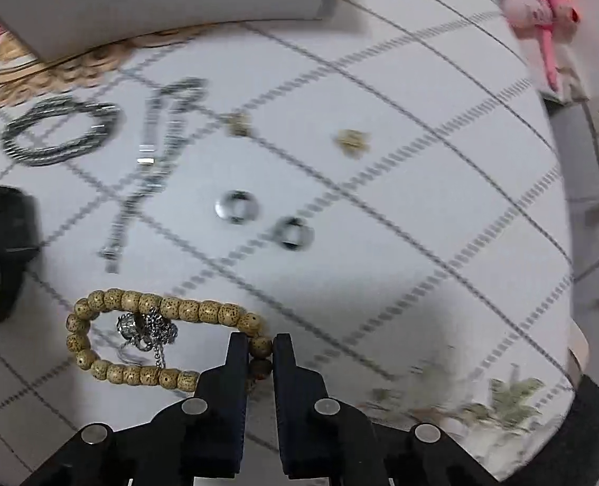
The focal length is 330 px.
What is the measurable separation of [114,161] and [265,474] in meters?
0.130

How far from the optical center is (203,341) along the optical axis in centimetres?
10.0

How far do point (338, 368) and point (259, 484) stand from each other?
0.055 m

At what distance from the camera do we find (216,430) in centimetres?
6.3

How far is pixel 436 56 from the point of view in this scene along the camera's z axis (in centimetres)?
12.7

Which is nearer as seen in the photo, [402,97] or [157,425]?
[157,425]

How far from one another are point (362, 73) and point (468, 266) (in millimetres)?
87

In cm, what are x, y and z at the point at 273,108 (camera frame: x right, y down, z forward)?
(-0.9, -5.0, 11.4)

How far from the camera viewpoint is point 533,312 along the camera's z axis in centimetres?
11.7

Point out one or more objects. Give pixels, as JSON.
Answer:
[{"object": "wooden bead bracelet", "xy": [135, 302]}]

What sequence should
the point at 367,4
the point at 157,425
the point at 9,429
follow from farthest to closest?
the point at 367,4
the point at 9,429
the point at 157,425

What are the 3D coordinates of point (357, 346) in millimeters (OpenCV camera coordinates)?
(21, 35, 107)

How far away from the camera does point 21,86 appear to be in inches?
4.05

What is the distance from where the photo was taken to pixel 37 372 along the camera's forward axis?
91mm

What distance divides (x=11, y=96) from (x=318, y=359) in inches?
7.36

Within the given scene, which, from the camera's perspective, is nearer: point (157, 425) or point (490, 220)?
point (157, 425)

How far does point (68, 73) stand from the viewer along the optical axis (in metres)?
0.107

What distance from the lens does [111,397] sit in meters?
0.094
